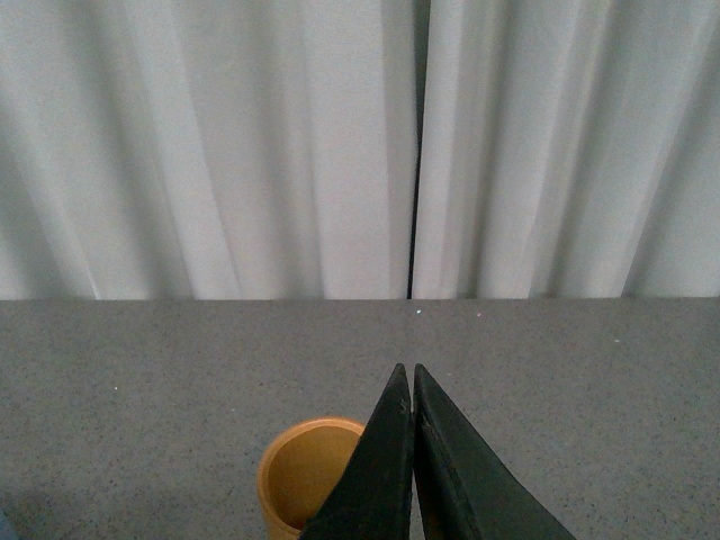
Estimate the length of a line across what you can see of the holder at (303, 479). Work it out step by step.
True size ≈ 7.4 cm
Opposite edges: (264, 519), (335, 418)
Size in the image = √((335 − 264)² + (519 − 418)²) = 123 px
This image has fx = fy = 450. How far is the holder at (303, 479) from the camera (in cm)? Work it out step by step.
Distance from the camera = focal length × true size ÷ size in the image = 450 × 7.4 ÷ 123 = 27.1 cm
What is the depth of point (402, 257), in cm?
63.7
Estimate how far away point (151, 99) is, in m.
0.516
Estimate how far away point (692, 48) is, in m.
0.477
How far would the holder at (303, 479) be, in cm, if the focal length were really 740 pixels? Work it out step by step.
Distance from the camera = focal length × true size ÷ size in the image = 740 × 7.4 ÷ 123 = 44.5 cm
